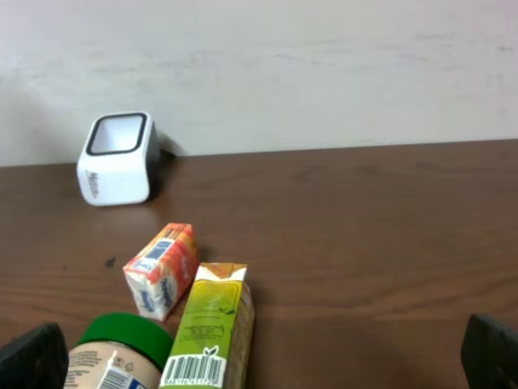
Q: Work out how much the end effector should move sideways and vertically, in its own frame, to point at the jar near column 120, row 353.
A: Left 7.9 centimeters, then down 9.6 centimeters.
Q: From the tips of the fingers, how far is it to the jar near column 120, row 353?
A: 15.8 centimeters.
